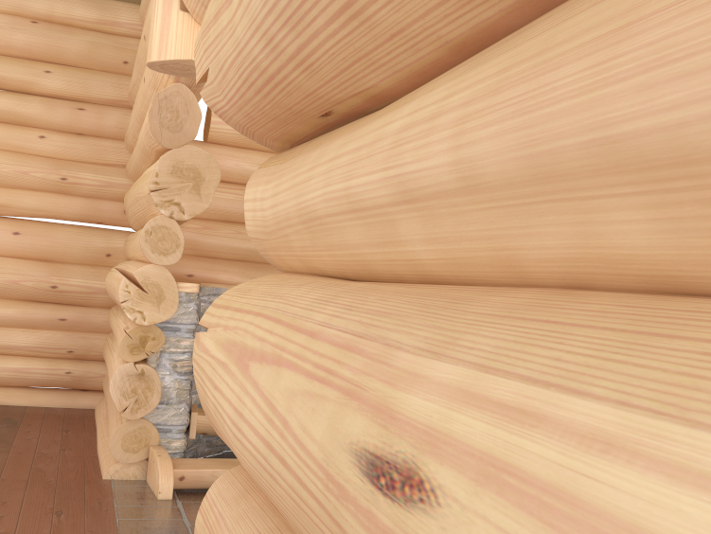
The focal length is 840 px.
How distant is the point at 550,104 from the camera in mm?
761

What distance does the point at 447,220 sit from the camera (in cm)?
103

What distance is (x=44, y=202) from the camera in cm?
891

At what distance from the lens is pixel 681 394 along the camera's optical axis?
0.49m

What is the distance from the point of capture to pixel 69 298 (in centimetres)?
894

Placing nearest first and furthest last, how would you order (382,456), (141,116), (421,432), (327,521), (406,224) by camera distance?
(421,432) → (382,456) → (327,521) → (406,224) → (141,116)

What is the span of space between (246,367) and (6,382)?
27.0 feet

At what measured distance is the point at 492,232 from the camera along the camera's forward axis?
0.92 meters

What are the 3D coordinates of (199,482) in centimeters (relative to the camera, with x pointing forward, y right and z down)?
(595, -112, 154)

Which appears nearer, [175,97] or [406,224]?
[406,224]

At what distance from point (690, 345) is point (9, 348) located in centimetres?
916

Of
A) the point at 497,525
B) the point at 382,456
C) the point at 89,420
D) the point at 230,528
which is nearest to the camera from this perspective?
the point at 497,525

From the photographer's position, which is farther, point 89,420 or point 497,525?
point 89,420

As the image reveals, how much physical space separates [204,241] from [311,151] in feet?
19.6

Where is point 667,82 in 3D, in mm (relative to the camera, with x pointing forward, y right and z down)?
(606, 222, -131)

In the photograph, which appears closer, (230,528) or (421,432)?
(421,432)

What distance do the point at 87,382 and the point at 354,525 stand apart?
346 inches

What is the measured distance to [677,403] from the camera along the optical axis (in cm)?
48

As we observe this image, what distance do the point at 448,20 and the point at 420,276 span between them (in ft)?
1.15

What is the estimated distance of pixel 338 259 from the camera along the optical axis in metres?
1.50

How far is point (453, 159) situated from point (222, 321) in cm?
91

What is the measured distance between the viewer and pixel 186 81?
5165 millimetres

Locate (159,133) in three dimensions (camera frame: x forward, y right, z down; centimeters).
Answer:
(560, -130, -88)
